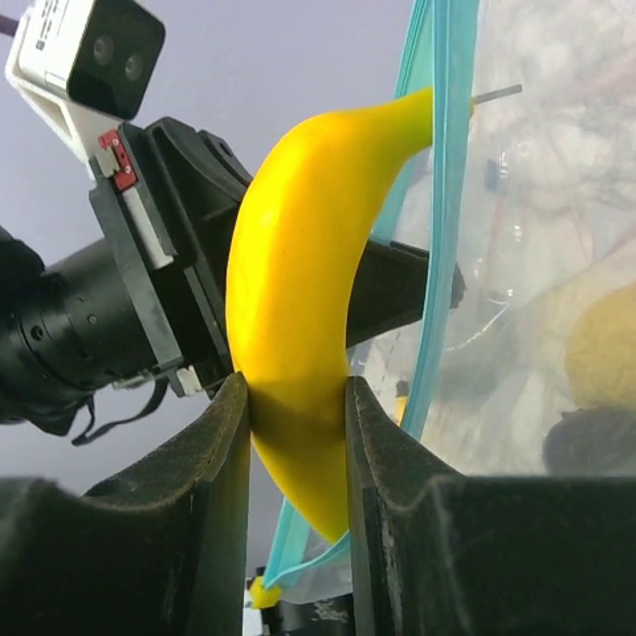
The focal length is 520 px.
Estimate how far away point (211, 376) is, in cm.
18.1
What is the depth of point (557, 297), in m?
0.397
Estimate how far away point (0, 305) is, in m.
0.204
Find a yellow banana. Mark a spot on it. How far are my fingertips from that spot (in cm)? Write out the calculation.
Where the fingertips would meet: at (304, 389), depth ≈ 14.9 cm
Yellow banana: at (302, 305), depth ≈ 12.7 cm
Ahead = object depth - fingertip depth = 12.7 - 14.9 = -2.2 cm
Right of the fingertips ≈ 0.1 cm
Down from the fingertips ≈ -2.3 cm
Total distance = √(ahead² + right² + down²) = √((-2.2)² + 0.1² + (-2.3)²) = 3.2 cm
